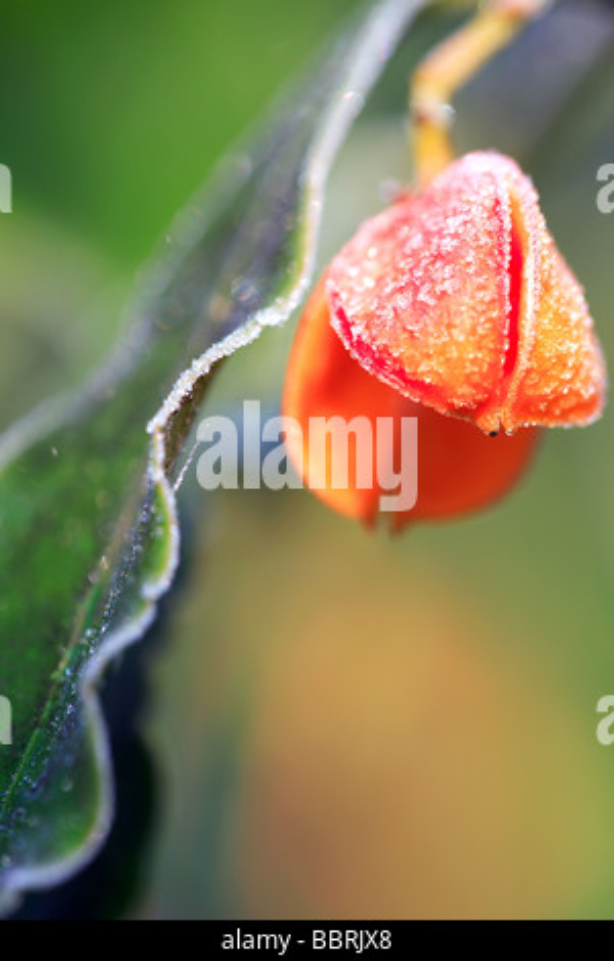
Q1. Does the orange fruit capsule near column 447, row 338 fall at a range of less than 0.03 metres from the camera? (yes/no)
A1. no

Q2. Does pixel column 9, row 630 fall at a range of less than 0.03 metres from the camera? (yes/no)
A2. no

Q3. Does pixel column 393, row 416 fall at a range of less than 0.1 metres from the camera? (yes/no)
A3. yes

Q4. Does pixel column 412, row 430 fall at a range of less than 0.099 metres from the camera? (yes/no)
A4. yes

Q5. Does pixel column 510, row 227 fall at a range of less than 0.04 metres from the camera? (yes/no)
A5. no

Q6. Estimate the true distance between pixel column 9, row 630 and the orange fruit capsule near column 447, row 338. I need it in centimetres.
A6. ~2.4 centimetres

